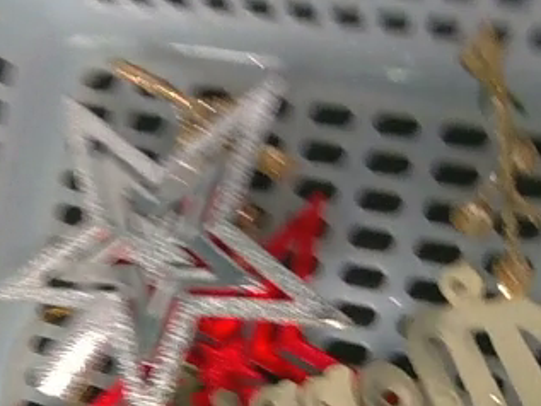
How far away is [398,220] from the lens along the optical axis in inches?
6.74

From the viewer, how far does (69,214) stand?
0.600 ft

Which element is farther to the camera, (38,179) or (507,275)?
(38,179)

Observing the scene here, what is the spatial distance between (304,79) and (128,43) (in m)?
0.048

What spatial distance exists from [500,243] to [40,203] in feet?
0.393

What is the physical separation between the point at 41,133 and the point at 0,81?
0.73 inches

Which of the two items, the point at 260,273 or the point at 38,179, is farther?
the point at 38,179

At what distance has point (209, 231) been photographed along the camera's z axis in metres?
0.159

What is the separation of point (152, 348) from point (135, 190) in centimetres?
4.0

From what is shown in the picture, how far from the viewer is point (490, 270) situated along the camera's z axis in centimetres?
16.8

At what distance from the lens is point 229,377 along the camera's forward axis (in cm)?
16.5

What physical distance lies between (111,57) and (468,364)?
0.121 m

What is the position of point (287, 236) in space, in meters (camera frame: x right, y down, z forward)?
(0.004, 0.008, 0.167)

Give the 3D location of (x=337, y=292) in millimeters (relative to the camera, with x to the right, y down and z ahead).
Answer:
(16, 23, 171)

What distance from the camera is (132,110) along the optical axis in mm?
183

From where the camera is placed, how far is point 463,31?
156 mm

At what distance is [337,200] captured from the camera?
0.569ft

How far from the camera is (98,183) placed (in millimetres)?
173

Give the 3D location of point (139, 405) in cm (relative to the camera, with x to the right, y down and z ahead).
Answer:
(-3.2, 4.9, 15.7)

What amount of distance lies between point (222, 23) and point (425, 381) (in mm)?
100
